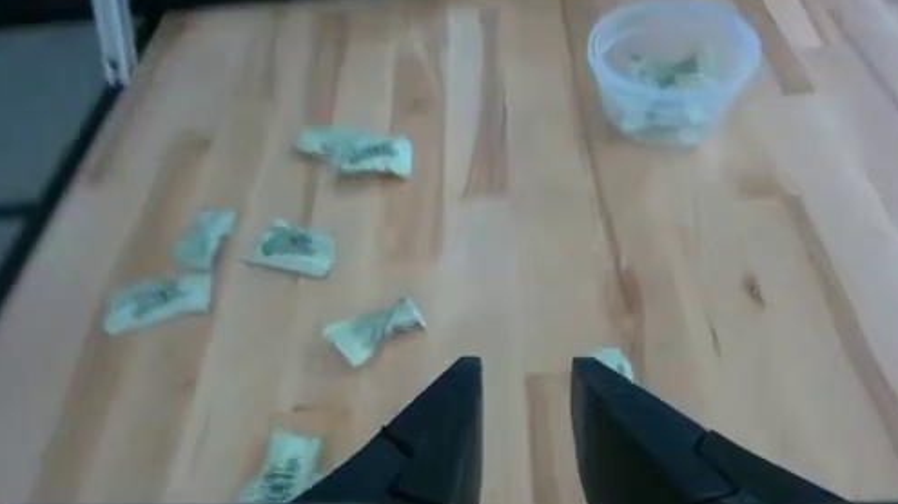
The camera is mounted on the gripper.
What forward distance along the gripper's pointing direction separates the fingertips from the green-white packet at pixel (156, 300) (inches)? 8.9 inches
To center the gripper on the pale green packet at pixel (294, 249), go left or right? left
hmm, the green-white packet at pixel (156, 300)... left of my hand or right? left
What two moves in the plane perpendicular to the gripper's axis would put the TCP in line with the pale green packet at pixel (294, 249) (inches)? left 4.9 inches, down 1.9 inches
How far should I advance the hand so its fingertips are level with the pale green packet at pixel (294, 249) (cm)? 24.9 centimetres
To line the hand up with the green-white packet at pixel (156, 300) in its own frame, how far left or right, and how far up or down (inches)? left 8.0 inches, down 2.9 inches
